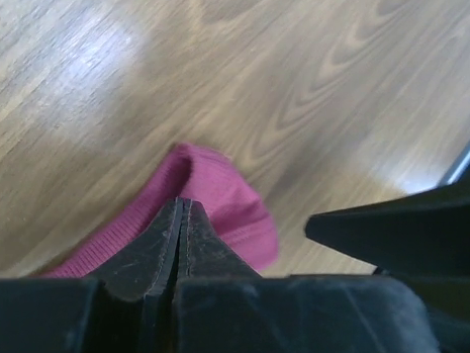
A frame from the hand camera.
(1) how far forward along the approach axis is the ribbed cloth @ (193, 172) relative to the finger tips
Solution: 16 mm.
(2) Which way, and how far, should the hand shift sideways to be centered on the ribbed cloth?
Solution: Right: 3 mm.
